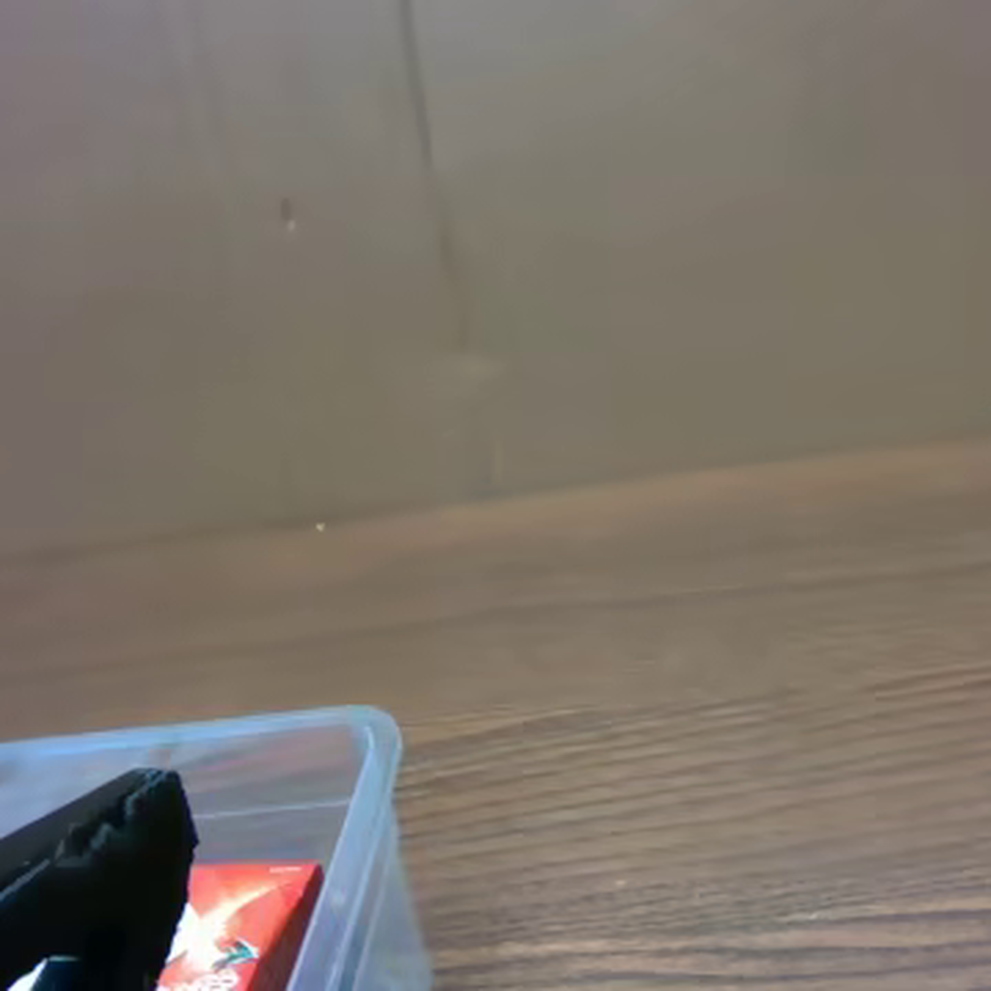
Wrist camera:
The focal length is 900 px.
Where does the red packet seen at (249, 923) sit relative to the end effector, in its frame, along all three axes, in inches? No need to be exact. Format: JSON Count right and down and forward as positive.

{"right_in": -4, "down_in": 5, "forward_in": 4}

does the tool need to go right to center on the container seen at (370, 799)
Format: JSON

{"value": false}

How far must the end effector move forward until its tips are level with the container seen at (370, 799), in inches? No need to be exact. Format: JSON

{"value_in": 4}

